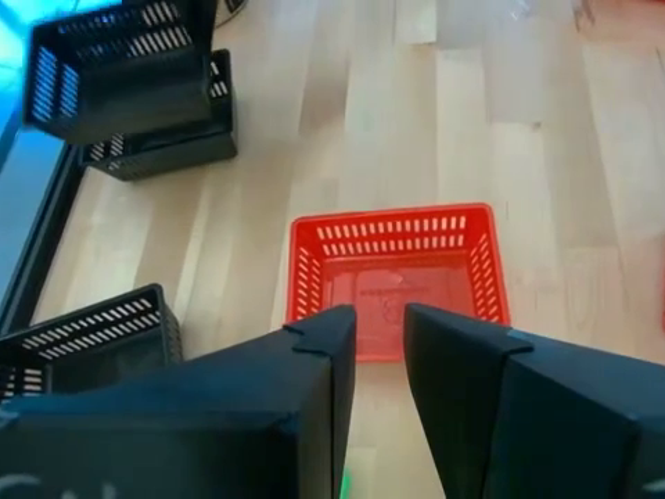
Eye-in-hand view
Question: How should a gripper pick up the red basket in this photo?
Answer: Pinch one of its side walls

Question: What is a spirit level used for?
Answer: It is used to check whether a surface is perfectly horizontal or vertical.

Question: Does the black basket at (x=117, y=69) sit beyond the 25 cm mark from the camera?
Answer: yes

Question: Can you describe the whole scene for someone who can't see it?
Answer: The view looks down past two dark gripper fingers at a pale wooden surface. An empty red plastic basket with slotted sides sits near the middle, and black baskets of a similar style are on the left. A bright blue area shows in the upper left corner, beyond a dark edge.

Question: which of the point at (x=572, y=380) and the point at (x=190, y=147) does the camera see from farther away
Answer: point at (x=190, y=147)

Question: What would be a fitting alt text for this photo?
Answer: A dark two-fingered gripper hovers over a light wooden surface holding a red plastic basket and several black ones.

Question: Which of the point at (x=442, y=293) and the point at (x=304, y=198) is the camera farther from?
Answer: point at (x=304, y=198)

